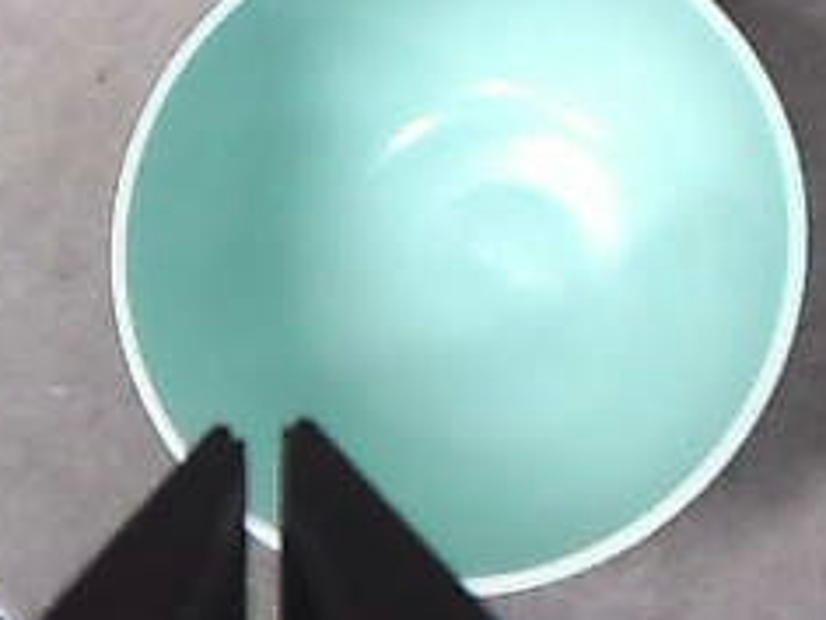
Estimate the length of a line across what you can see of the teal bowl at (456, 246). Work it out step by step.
Physical span: about 10.8 cm
Edges: (140, 124), (790, 345)
Span in pixels = sqrt((790 - 140)^2 + (345 - 124)^2) = 687 px
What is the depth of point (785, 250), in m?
0.24
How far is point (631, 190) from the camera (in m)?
0.30
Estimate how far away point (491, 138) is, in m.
0.32
